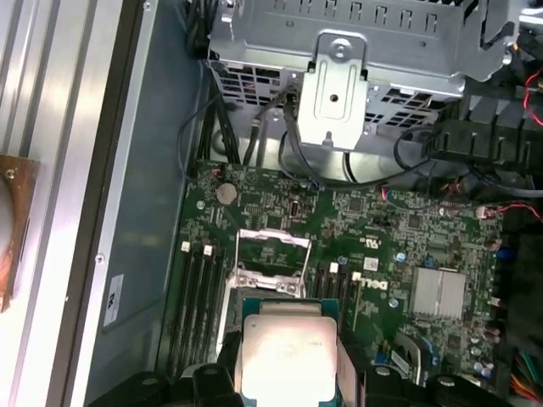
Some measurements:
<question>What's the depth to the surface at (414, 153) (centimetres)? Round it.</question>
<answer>34</answer>
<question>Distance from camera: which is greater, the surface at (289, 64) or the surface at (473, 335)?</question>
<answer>surface at (473, 335)</answer>
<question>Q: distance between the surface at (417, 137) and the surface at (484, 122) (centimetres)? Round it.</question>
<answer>9</answer>
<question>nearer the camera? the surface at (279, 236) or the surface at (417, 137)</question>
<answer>surface at (279, 236)</answer>
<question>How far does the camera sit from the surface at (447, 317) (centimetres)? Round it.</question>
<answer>31</answer>
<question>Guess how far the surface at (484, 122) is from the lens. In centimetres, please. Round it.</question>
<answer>25</answer>
